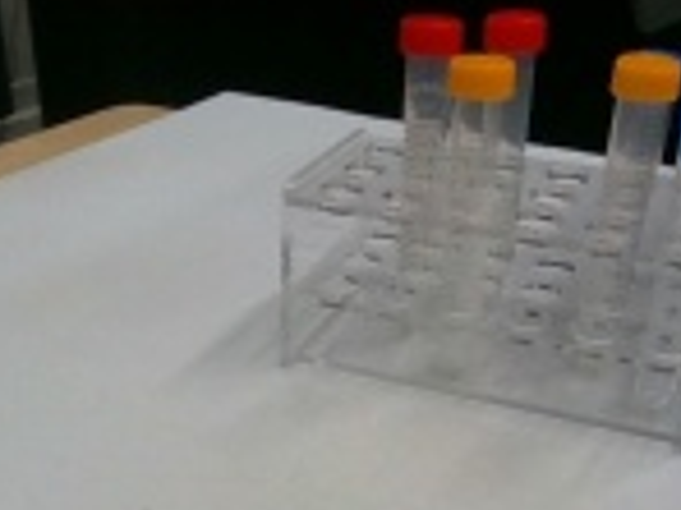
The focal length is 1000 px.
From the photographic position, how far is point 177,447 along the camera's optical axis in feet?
1.10

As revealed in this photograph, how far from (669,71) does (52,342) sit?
0.25 metres

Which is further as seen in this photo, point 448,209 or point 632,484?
point 448,209

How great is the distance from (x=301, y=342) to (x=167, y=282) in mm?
94

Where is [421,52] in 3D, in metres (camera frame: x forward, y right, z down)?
(0.361, 0.027, -0.069)

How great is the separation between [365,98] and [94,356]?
1028mm

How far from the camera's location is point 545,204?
0.37 m

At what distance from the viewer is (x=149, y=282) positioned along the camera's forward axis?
458mm

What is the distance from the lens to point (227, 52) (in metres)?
1.52

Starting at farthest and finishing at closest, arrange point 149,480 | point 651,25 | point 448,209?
point 651,25 → point 448,209 → point 149,480

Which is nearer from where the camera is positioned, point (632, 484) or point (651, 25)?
point (632, 484)

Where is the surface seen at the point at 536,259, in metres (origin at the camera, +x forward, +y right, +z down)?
(0.341, 0.065, 0.002)

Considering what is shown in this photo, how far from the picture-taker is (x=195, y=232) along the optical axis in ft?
1.70

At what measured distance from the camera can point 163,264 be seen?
1.574 feet

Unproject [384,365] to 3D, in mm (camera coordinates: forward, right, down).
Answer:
(380, 16, 42)

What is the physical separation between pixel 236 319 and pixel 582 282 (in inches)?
6.07

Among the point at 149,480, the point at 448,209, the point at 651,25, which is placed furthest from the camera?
the point at 651,25

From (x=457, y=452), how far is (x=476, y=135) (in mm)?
107

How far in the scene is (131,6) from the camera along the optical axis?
1.58 meters

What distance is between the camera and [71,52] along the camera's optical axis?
1616 mm

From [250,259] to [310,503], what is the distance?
0.19m

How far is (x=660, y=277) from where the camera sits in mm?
325
